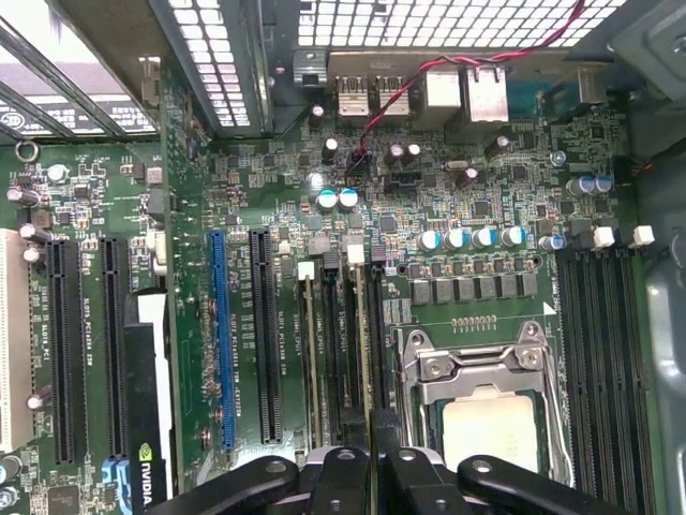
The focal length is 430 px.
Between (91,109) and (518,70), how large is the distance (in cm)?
17.3

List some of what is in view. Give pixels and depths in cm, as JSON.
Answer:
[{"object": "processor socket", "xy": [488, 412], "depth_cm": 18.8}]

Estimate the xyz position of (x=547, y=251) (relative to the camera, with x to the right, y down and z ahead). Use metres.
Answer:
(0.099, -0.006, 0.204)

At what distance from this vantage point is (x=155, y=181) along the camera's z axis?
18.3 centimetres

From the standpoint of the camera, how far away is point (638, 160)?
203 mm

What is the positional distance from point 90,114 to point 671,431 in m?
0.289

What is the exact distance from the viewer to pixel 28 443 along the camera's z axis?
0.173m

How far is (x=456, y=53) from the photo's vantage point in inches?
6.55

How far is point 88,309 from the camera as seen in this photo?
0.178 meters

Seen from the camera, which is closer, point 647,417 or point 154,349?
point 154,349

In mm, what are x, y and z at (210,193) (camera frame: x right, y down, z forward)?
(-55, -30, 179)

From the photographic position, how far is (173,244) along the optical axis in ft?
0.382

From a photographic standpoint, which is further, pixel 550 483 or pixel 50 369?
pixel 50 369

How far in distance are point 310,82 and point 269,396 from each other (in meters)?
0.132

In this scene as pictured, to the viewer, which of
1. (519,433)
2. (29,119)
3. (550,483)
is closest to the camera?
(550,483)

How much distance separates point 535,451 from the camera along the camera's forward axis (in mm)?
191

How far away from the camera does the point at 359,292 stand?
0.556ft

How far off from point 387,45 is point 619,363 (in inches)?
7.07
